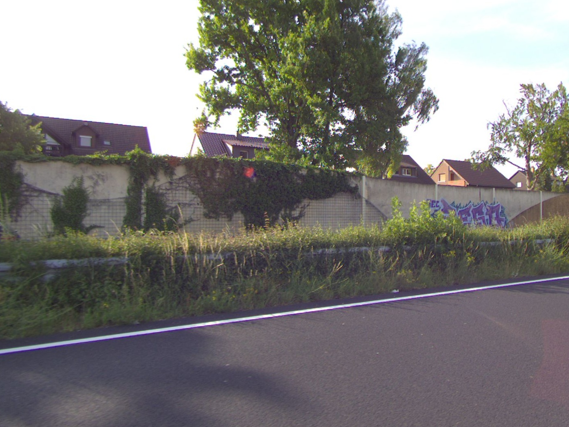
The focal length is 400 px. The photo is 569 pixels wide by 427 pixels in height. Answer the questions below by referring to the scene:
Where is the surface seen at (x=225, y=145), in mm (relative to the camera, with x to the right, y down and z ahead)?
(-6211, -6981, 43084)

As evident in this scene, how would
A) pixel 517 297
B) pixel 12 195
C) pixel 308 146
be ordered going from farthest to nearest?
pixel 308 146 → pixel 12 195 → pixel 517 297

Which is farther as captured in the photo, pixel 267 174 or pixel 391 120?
pixel 391 120

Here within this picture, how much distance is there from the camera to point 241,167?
19894mm

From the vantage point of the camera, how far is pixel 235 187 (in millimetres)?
19705

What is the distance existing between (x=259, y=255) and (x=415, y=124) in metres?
23.0

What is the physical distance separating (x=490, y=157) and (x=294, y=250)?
123 ft

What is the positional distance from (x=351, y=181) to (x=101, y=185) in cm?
1286

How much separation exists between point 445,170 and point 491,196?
1366 inches

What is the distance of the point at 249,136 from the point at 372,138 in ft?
78.1

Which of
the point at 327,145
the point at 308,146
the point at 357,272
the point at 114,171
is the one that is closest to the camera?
the point at 357,272

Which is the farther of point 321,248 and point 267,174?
point 267,174

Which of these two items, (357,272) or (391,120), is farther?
(391,120)

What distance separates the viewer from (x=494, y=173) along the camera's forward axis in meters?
63.9

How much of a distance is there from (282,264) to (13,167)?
44.8 feet

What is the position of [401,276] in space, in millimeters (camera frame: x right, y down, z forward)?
(2216, 1147, 7473)

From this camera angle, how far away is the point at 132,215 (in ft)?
58.2

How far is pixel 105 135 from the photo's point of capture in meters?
39.0

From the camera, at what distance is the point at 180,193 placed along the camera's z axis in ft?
61.3

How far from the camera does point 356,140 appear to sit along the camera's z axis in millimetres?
24681

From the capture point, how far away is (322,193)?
21899 mm

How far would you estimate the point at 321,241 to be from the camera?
7696 millimetres

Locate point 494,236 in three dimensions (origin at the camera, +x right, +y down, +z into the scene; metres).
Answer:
(5.38, 0.57, 9.94)
